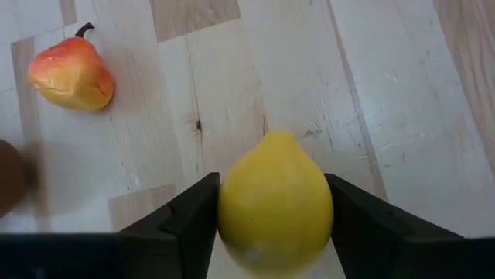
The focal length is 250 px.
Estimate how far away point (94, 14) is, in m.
0.139
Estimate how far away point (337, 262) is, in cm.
11.1
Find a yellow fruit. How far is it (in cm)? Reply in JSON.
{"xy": [274, 202], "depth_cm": 7.7}
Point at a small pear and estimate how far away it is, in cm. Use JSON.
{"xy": [72, 77], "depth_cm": 11.0}
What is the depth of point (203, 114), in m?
0.126
